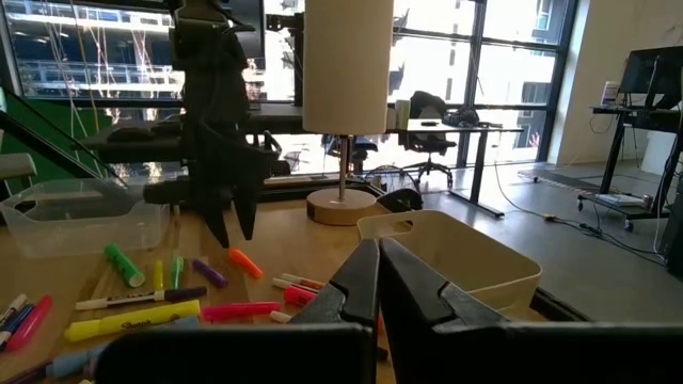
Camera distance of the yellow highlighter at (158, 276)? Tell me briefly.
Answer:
About 17.5 inches.
